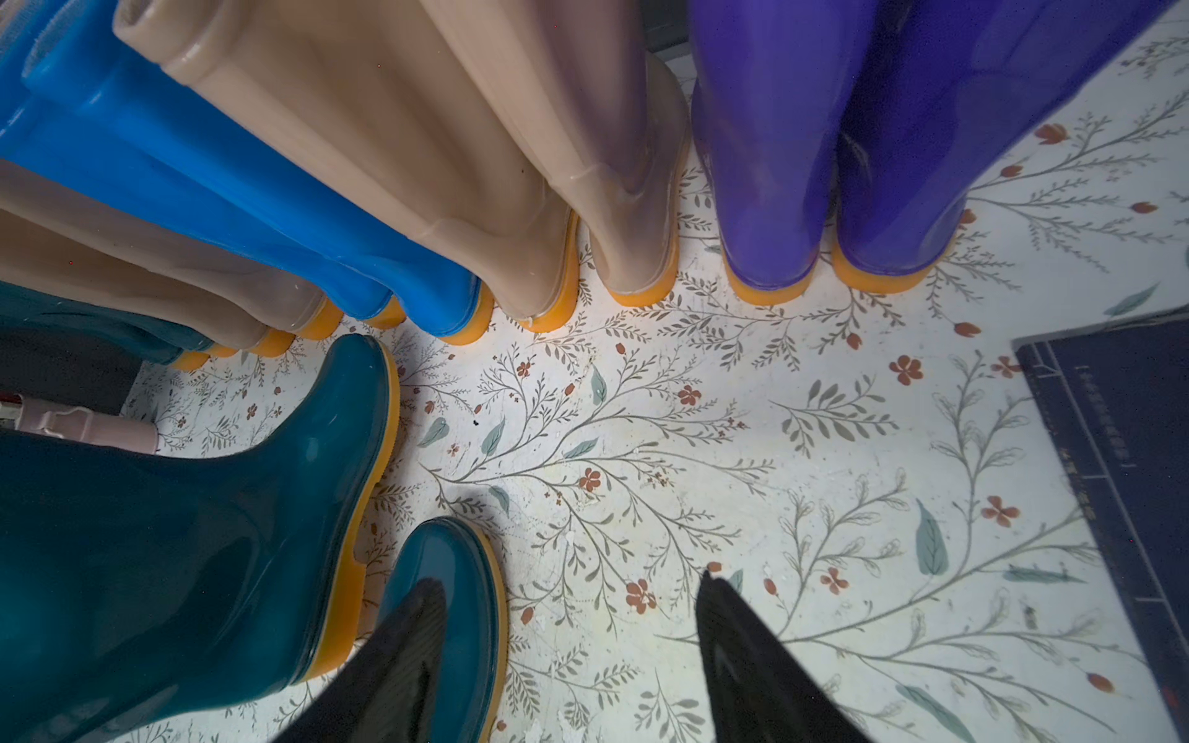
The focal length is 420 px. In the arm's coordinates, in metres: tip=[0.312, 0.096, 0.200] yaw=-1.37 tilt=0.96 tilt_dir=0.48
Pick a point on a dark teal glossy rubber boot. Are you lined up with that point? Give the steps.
Dark teal glossy rubber boot: at (183, 574)
Where the gripper would land if it went straight down: (688, 589)
Error right in the image ~ -0.246 m
Error up in the image ~ 0.004 m
Image right, in the arm's axes = (cos(yaw), sin(yaw)) = (cos(-1.37), sin(-1.37)) = (0.199, -0.980)
Image up, in the arm's axes = (-sin(yaw), cos(yaw)) = (0.980, 0.199)
Move = error right * image right + error up * image up = -0.246 * (0.199, -0.980) + 0.004 * (0.980, 0.199) = (-0.045, 0.242) m
Target = tip + move = (0.312, 0.096) + (-0.045, 0.242) = (0.267, 0.338) m
Distance to move = sqrt((-0.045)**2 + 0.242**2) = 0.246 m
Lined up (within 0.02 m)? 0.246 >= 0.02, so no
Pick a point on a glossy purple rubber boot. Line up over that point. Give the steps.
Glossy purple rubber boot: at (972, 68)
Where the gripper would land if it went straight down: (688, 589)
Error right in the image ~ 0.132 m
Error up in the image ~ 0.153 m
Image right, in the arm's axes = (cos(yaw), sin(yaw)) = (cos(-1.37), sin(-1.37)) = (0.199, -0.980)
Image up, in the arm's axes = (-sin(yaw), cos(yaw)) = (0.980, 0.199)
Move = error right * image right + error up * image up = 0.132 * (0.199, -0.980) + 0.153 * (0.980, 0.199) = (0.176, -0.099) m
Target = tip + move = (0.312, 0.096) + (0.176, -0.099) = (0.488, -0.003) m
Distance to move = sqrt(0.176**2 + (-0.099)**2) = 0.202 m
Lined up before moving (within 0.02 m)? 0.202 >= 0.02, so no
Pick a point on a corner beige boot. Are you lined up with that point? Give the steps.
Corner beige boot: at (584, 96)
Where the gripper would land if it went straight down: (688, 589)
Error right in the image ~ 0.000 m
Error up in the image ~ 0.172 m
Image right, in the arm's axes = (cos(yaw), sin(yaw)) = (cos(-1.37), sin(-1.37)) = (0.199, -0.980)
Image up, in the arm's axes = (-sin(yaw), cos(yaw)) = (0.980, 0.199)
Move = error right * image right + error up * image up = 0.000 * (0.199, -0.980) + 0.172 * (0.980, 0.199) = (0.169, 0.034) m
Target = tip + move = (0.312, 0.096) + (0.169, 0.034) = (0.481, 0.130) m
Distance to move = sqrt(0.169**2 + 0.034**2) = 0.172 m
Lined up (within 0.02 m)? 0.172 >= 0.02, so no
